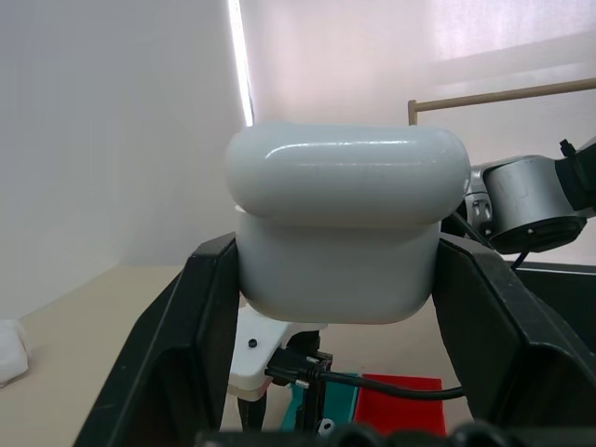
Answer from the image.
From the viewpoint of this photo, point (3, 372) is 0.441 m away.
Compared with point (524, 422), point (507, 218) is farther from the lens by 0.202 m.
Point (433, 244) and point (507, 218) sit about 0.218 m from each other.
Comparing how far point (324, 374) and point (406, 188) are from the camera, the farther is point (324, 374).
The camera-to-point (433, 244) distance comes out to 0.086 m.
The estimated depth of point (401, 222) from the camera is 0.077 m.
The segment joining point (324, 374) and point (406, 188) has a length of 0.188 m.
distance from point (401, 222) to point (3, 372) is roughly 0.557 m
